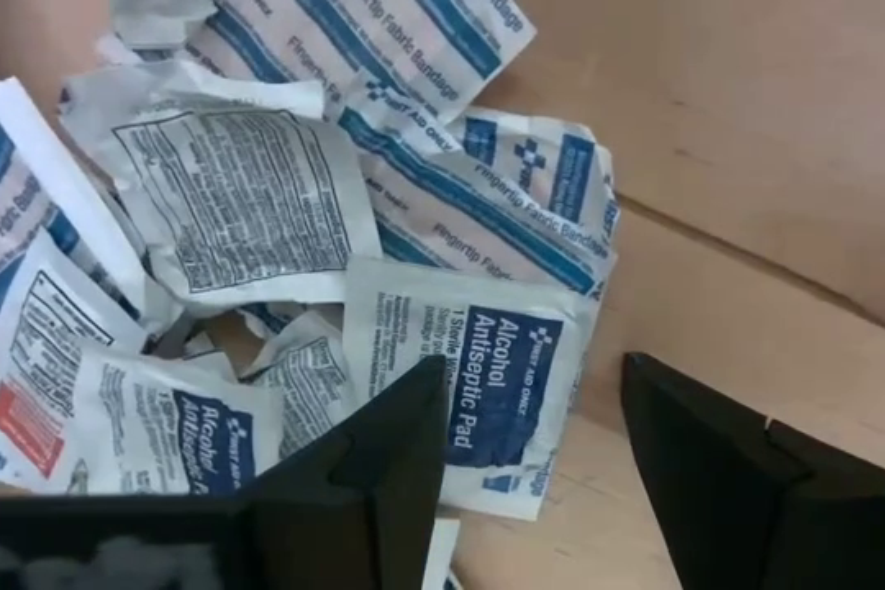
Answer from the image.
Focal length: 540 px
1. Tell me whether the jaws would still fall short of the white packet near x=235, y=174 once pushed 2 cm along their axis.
no
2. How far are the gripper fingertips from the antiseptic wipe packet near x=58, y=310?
10.8 cm
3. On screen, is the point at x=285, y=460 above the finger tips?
no
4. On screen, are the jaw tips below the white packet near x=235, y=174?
yes
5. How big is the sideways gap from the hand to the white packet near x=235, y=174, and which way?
left: 6.1 cm
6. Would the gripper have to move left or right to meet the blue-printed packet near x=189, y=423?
left
